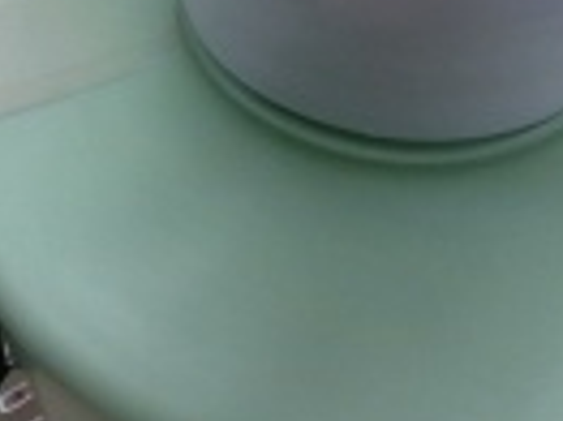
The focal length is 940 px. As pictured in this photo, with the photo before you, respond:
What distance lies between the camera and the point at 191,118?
0.069 m

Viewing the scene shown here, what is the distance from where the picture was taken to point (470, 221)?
0.065 metres

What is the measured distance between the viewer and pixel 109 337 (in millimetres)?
63

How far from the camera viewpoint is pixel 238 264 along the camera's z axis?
6.4cm

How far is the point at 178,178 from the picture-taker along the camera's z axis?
0.067 m

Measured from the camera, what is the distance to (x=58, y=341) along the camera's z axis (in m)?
0.063

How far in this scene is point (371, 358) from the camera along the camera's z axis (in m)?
0.061

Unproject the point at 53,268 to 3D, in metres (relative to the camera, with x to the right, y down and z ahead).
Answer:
(-0.016, 0.004, 0.065)

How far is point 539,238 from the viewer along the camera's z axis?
6.5 centimetres

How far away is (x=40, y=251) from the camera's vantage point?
0.216 feet

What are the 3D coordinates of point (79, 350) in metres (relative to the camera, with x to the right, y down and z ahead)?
(-0.013, 0.009, 0.063)

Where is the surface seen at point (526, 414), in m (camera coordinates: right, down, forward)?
(0.016, 0.013, 0.060)
